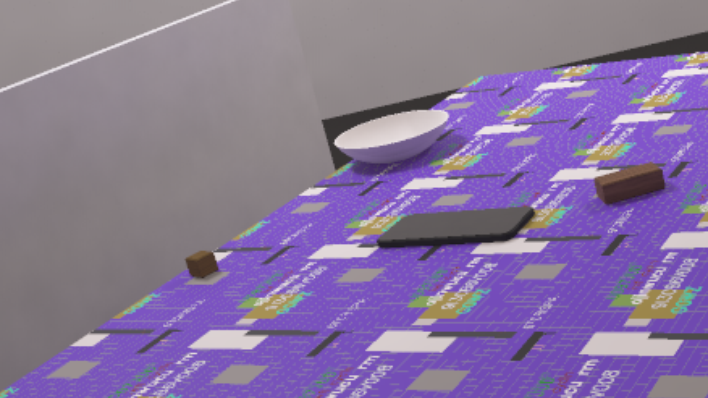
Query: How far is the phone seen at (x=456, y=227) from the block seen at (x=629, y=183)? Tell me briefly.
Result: About 0.17 metres, straight-line.
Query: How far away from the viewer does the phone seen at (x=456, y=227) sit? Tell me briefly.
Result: 1.16 metres.
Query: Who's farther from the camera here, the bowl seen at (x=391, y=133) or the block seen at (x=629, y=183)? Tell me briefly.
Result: I think the bowl.
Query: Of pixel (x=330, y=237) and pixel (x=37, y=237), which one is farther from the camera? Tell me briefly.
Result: The more distant is pixel (x=37, y=237).
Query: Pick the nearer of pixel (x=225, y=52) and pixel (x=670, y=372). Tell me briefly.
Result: Closer: pixel (x=670, y=372)
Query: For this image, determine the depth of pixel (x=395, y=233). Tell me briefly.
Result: It's about 1.19 metres away.
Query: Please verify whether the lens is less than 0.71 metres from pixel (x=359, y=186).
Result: no
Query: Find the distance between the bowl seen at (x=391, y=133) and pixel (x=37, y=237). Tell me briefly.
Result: Straight line: 0.45 metres.
